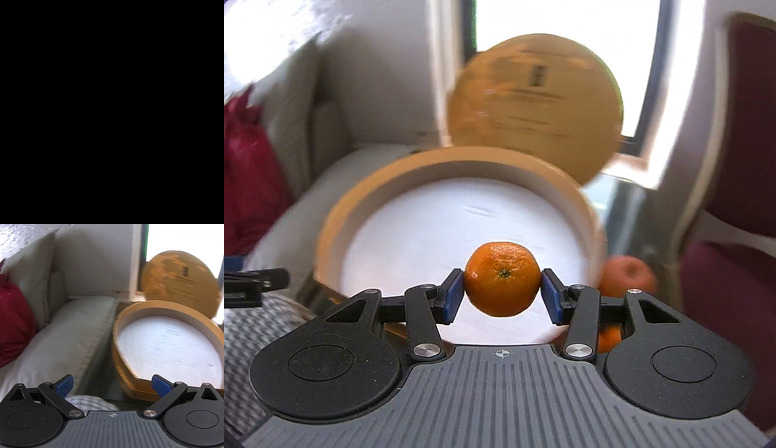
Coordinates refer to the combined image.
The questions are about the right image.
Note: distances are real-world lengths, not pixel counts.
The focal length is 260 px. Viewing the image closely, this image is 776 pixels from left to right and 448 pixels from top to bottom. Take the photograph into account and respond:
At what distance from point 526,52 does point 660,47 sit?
0.29 metres

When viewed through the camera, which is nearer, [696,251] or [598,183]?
[696,251]

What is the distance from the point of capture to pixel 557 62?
41.4 cm

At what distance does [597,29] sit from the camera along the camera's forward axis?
0.42 meters

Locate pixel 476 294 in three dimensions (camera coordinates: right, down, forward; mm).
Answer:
(-15, 34, 121)

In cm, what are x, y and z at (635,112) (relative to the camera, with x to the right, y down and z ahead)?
(30.7, -26.6, 52.0)

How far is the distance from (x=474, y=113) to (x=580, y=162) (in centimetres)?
22.3

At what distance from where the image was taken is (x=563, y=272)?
0.33 m

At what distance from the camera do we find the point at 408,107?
54.9cm

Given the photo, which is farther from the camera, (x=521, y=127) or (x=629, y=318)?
(x=521, y=127)

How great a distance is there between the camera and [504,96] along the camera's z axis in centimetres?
44.8

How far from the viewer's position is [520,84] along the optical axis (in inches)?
17.20

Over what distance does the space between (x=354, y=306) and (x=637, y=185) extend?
60.2cm

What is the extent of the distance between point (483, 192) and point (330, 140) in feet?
1.72

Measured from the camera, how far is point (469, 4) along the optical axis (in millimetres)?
434

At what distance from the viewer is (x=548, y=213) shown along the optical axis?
40.8 centimetres

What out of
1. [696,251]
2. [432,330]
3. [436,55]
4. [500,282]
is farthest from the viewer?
[436,55]
